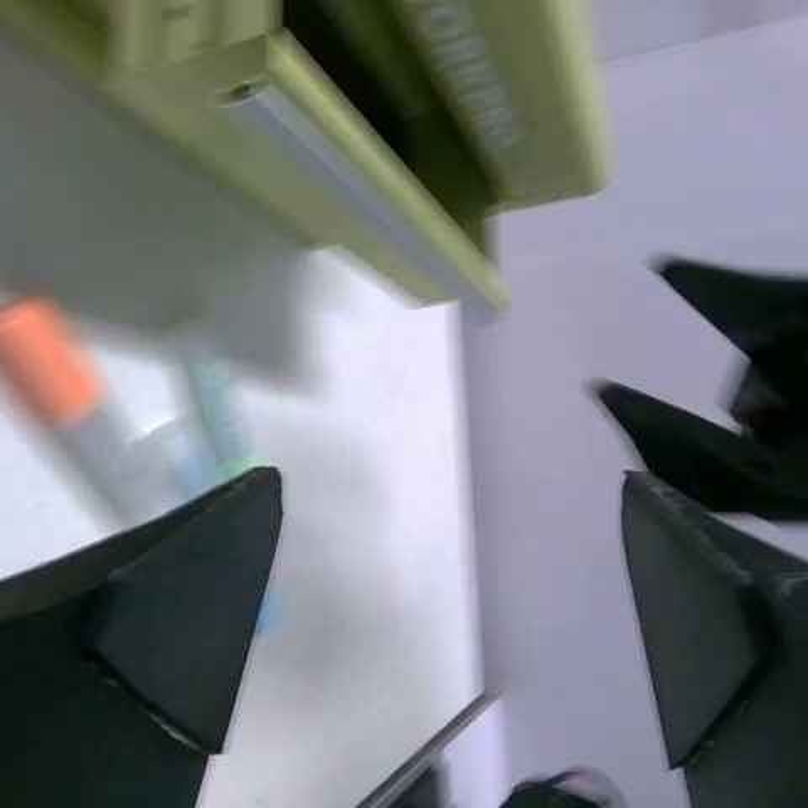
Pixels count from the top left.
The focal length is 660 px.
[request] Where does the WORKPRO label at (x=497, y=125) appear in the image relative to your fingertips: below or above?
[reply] The WORKPRO label at (x=497, y=125) appears above the fingertips in the image.
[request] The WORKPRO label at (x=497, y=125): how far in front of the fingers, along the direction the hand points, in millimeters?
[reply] Close to 236 mm.
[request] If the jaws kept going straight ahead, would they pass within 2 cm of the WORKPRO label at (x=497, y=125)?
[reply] no
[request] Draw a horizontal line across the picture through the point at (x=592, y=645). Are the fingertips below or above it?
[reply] The fingertips appear above the point at (x=592, y=645) in the picture.
